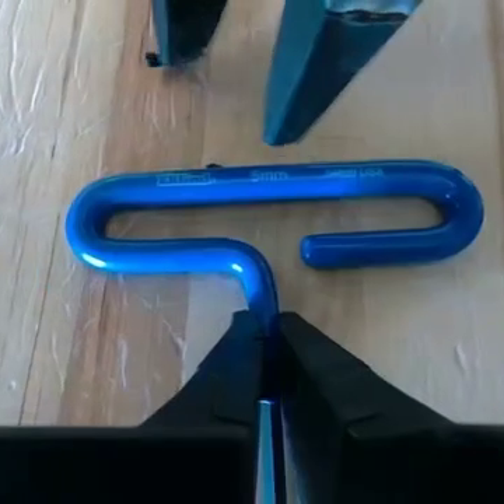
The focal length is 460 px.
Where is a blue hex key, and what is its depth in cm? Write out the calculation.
Location: (430, 181)
Endpoints: (79, 258), (476, 234)
Apparent size = √((476 − 79)² + (258 − 234)²) = 398 px
Actual size ≈ 8.7 cm
Distance from the camera = focal length × actual size / apparent size = 460 × 8.7 / 398 = 10.1 cm
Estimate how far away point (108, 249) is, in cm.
10.0
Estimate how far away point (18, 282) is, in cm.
10.5
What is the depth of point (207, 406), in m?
0.062
